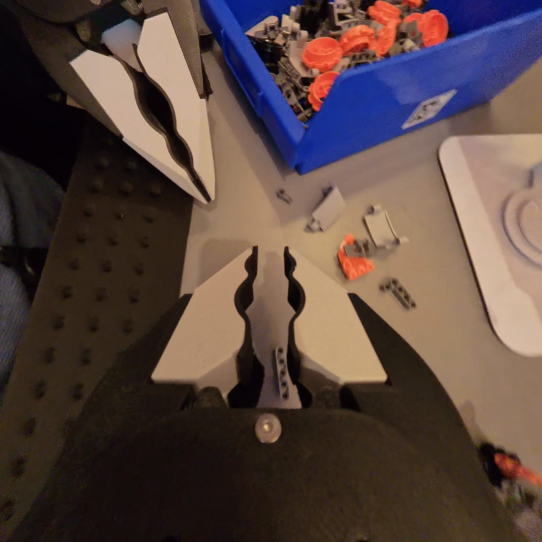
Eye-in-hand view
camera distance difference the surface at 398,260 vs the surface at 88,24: 9.1 centimetres
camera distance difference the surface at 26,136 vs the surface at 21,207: 3.2 centimetres
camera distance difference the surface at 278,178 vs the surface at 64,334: 6.8 centimetres
